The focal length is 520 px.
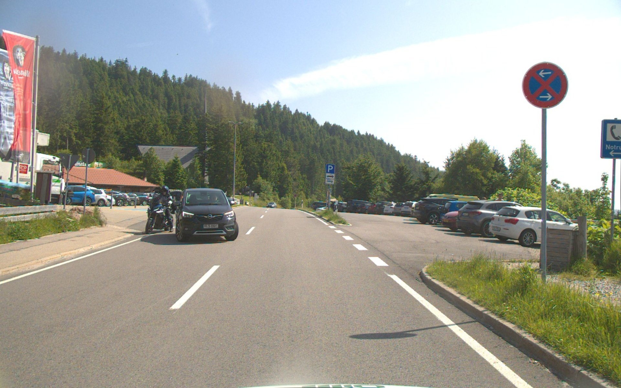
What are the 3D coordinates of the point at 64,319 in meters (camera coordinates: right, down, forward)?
(-3.08, 1.50, 6.39)

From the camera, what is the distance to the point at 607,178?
105 feet

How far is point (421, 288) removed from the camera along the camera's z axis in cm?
839

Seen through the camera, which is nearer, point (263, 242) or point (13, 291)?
point (13, 291)

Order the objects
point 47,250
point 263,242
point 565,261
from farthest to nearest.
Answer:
point 263,242
point 47,250
point 565,261

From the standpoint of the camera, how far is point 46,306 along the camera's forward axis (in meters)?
7.04

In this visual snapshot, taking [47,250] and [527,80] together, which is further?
[47,250]

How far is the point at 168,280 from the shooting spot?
9.09 m

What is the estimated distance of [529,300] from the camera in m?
6.10

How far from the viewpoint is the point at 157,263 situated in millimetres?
11276

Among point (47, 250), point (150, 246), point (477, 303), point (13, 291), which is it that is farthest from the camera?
point (150, 246)

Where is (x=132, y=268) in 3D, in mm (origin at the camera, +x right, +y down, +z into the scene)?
(-3667, 1488, 10460)

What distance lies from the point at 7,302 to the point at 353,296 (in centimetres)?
491

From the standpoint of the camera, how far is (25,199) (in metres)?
18.3

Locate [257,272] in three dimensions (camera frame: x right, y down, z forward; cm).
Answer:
(-112, 150, 1014)

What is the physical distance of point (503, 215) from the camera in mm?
20003

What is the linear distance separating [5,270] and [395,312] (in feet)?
24.8

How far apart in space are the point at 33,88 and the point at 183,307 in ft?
45.4

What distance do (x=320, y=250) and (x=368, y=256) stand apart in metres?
1.59

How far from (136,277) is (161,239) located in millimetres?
7891

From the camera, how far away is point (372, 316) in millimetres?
6515

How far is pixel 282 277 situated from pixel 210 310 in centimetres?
272
